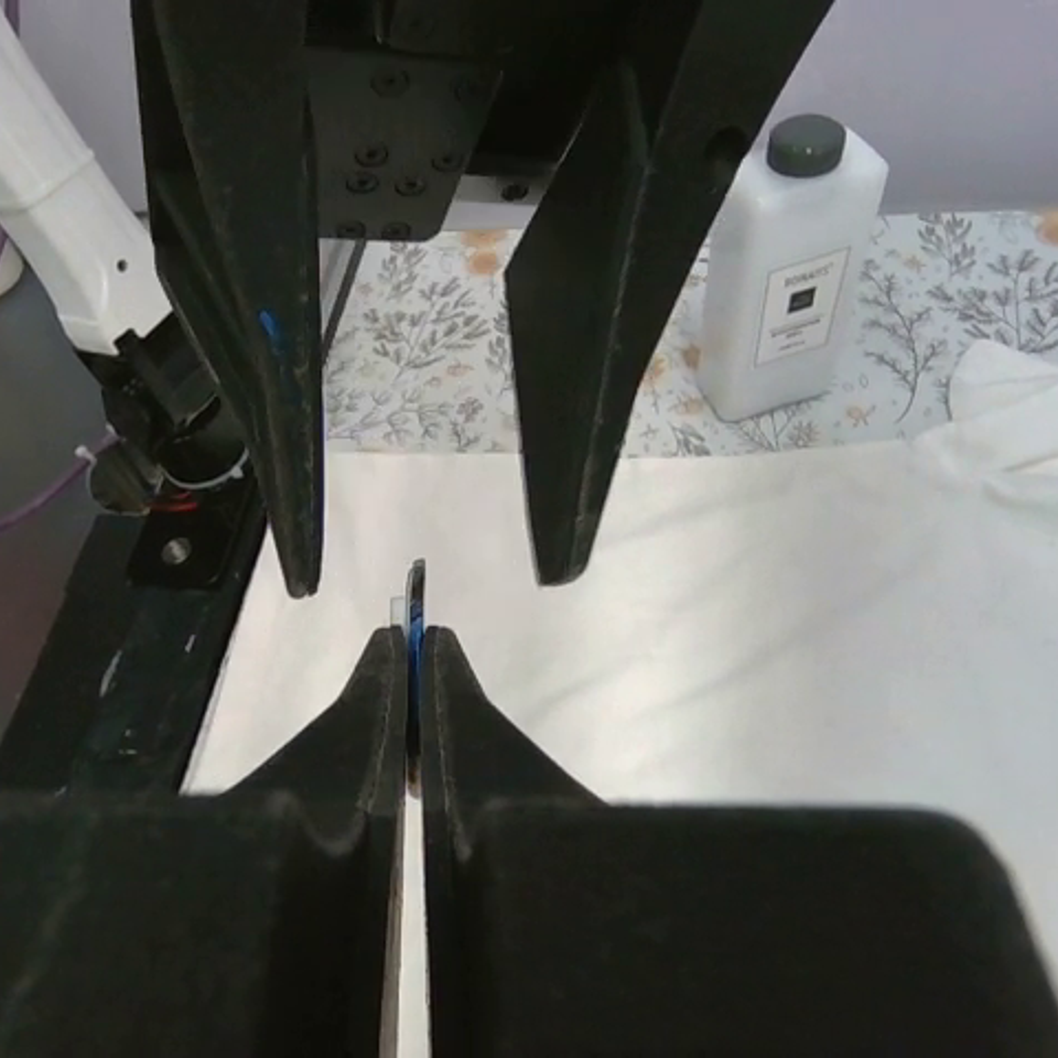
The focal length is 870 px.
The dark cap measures 3.4 cm across.
